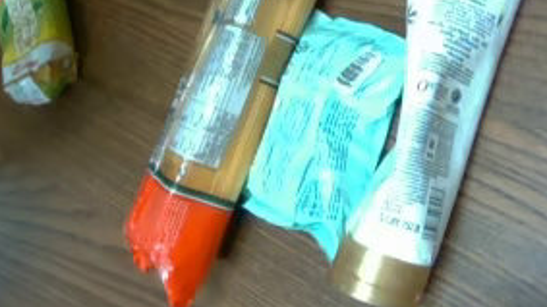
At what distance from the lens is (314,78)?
1.170ft

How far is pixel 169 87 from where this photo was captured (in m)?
0.44

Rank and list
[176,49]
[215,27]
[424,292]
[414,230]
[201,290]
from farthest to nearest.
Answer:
[176,49], [201,290], [215,27], [424,292], [414,230]

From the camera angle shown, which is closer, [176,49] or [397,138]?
[397,138]

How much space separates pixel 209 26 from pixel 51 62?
156 millimetres

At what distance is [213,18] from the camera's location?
36.9 centimetres

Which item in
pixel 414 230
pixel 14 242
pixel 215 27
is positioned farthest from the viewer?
pixel 14 242

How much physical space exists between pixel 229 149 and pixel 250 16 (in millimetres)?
77

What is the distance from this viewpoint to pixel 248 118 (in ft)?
1.17

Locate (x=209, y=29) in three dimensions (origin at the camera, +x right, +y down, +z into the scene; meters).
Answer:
(-0.038, -0.074, 0.369)

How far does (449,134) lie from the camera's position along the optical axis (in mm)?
314

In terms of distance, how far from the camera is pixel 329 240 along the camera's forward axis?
34.2cm

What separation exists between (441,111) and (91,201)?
0.885ft

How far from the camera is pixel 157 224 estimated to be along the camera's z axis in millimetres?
362

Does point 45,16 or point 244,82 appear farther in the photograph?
point 45,16

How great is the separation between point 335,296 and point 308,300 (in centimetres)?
1.7

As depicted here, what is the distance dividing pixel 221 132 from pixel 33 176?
0.700 feet

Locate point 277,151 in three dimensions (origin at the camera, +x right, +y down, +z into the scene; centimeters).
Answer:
(0.2, -0.2, 35.8)

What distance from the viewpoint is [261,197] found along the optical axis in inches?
14.29

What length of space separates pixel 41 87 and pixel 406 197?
29.6 cm

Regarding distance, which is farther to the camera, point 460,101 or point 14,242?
point 14,242

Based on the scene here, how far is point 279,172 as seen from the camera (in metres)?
0.36

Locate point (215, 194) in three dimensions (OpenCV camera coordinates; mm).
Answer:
(-33, 23, 359)
